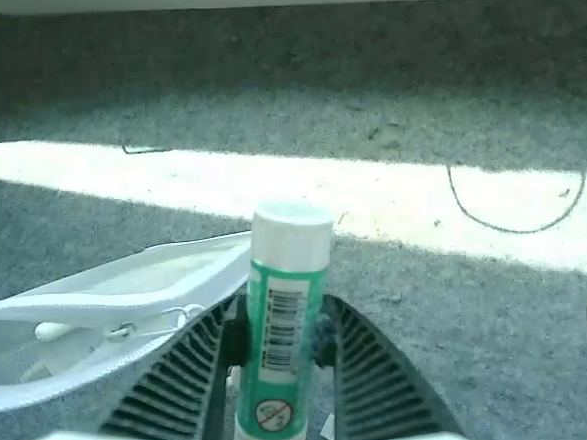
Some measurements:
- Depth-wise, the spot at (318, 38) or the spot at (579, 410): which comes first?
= spot at (579, 410)
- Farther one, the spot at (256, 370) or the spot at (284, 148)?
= spot at (284, 148)
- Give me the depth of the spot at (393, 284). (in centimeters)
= 33.2
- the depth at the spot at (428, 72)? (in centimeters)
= 38.0
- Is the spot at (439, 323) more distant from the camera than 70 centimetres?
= No
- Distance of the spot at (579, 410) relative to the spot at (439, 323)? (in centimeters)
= 9.6
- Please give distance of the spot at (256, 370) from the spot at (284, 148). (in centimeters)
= 29.4
